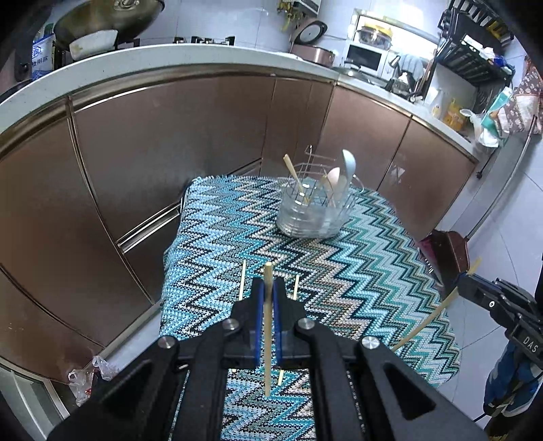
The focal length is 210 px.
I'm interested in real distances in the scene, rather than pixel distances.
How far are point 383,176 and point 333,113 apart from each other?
46.0cm

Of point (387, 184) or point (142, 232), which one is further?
point (387, 184)

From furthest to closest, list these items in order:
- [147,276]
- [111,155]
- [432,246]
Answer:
[432,246] > [147,276] > [111,155]

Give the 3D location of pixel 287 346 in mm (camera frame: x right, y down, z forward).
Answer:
(7, 44, 69)

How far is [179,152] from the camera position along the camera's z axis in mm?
416

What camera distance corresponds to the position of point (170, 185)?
17.55 inches

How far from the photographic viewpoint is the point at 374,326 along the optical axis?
12.02 inches

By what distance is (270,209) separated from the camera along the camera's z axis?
0.471 m

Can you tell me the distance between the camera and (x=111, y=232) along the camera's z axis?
1.152 ft

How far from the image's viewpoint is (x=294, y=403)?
0.681ft

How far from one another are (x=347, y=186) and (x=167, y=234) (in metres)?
0.445

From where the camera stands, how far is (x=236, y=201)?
47.1cm

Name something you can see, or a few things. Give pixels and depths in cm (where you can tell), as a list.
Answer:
- bamboo chopstick [267,325]
- plastic bag [85,376]
- wire utensil holder [314,211]
- zigzag cloth [356,257]: 41.2 cm

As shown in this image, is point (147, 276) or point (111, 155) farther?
point (147, 276)

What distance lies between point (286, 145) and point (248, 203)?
1.639ft

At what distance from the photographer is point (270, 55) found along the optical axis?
426 millimetres

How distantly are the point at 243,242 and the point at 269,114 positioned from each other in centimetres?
46.1

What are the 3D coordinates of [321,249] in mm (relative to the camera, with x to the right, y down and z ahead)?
(107, 43, 413)
